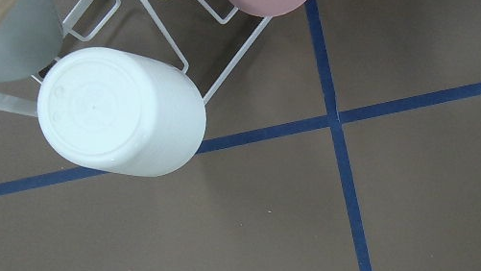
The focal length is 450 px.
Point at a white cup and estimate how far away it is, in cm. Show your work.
Location: (122, 112)
Edges: (110, 171), (133, 54)
Apparent size = sqrt((133 - 110)^2 + (171 - 54)^2) = 119 px
Real size: about 5.7 cm
Depth = focal length * real size / apparent size = 450 * 5.7 / 119 = 21.6 cm
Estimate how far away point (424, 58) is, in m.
0.357
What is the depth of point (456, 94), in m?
0.356
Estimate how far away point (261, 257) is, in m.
0.364
